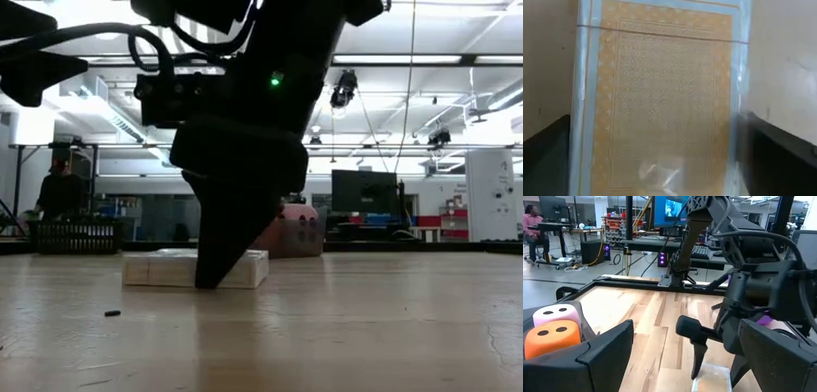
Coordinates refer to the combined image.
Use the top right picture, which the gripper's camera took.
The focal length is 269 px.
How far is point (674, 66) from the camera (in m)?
0.083
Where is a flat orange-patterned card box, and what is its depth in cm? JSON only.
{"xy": [654, 97], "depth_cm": 8.2}
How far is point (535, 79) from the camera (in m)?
0.093
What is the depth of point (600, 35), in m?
0.079
